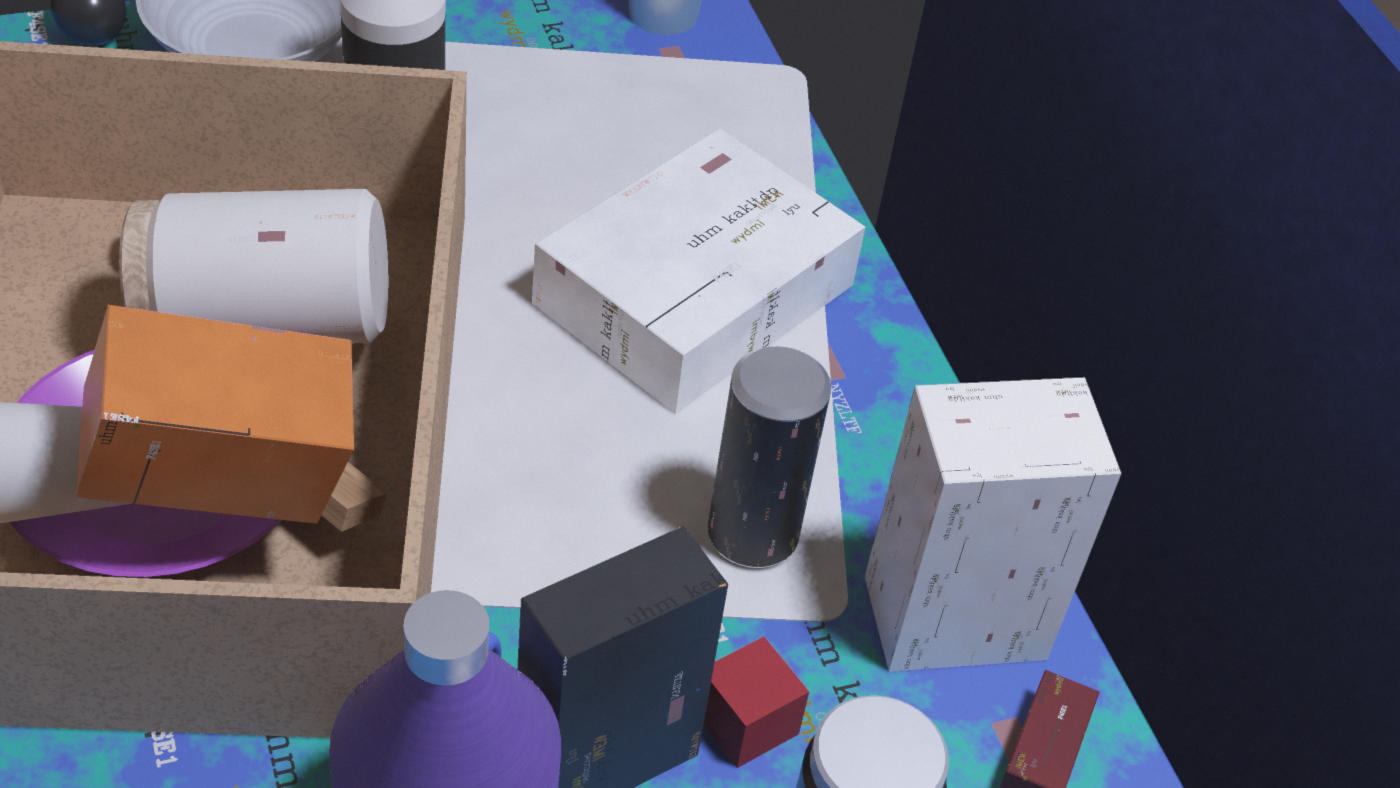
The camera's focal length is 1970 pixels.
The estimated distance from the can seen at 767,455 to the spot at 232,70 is 41.7 cm.
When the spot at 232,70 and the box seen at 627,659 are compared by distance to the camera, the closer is the box seen at 627,659.
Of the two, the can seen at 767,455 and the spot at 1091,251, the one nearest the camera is the can seen at 767,455.
